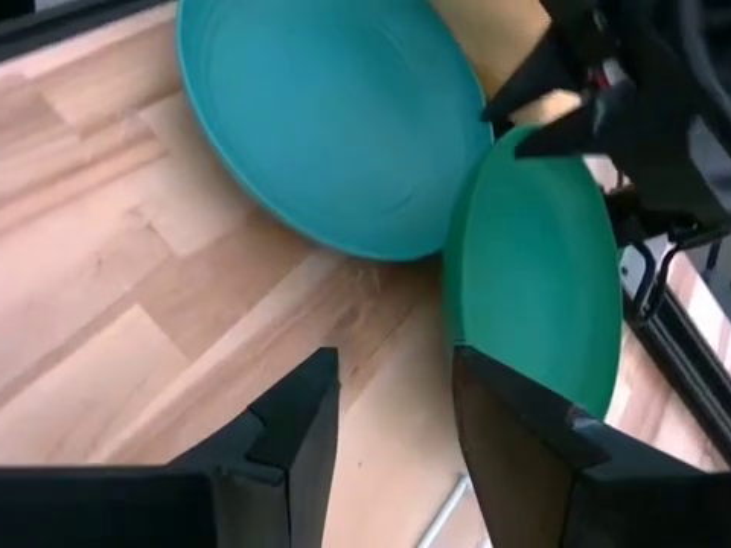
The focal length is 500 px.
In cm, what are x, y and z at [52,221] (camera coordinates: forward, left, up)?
(24.0, 15.9, 2.7)

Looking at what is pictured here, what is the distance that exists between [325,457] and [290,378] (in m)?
0.015

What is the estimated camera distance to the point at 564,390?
40.2cm

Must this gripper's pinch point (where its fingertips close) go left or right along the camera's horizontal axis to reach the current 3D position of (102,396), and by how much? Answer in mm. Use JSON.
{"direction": "left", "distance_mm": 135}

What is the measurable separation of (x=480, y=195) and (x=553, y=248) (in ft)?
0.430

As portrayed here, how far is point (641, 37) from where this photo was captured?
219 millimetres

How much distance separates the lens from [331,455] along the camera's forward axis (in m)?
0.094

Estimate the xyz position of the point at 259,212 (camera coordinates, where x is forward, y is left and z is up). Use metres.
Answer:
(0.307, 0.067, 0.039)

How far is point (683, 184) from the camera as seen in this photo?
0.227m

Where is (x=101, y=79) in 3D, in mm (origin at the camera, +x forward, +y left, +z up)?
(272, 152, 112)

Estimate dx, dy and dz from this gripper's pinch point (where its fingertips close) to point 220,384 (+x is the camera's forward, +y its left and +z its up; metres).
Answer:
(0.156, 0.087, -0.042)

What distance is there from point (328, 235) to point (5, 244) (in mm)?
169

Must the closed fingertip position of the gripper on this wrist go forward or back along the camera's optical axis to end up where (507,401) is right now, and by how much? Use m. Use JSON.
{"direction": "back", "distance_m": 0.034}

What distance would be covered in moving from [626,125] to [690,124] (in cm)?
5.0

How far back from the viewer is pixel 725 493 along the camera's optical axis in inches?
1.47

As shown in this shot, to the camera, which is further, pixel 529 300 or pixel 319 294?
pixel 529 300

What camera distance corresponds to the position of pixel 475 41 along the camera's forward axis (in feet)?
1.277

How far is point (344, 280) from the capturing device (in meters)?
0.329

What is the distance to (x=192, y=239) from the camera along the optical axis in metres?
0.278

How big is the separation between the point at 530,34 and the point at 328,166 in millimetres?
189

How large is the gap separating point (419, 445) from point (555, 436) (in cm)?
28.0

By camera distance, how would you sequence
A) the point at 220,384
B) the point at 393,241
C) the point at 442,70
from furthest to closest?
the point at 442,70 → the point at 393,241 → the point at 220,384

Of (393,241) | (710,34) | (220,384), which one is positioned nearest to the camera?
(710,34)

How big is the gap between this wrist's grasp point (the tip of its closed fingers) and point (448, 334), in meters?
0.193

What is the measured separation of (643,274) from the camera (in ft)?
1.636

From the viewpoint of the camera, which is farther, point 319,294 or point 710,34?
point 319,294

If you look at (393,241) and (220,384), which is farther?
(393,241)
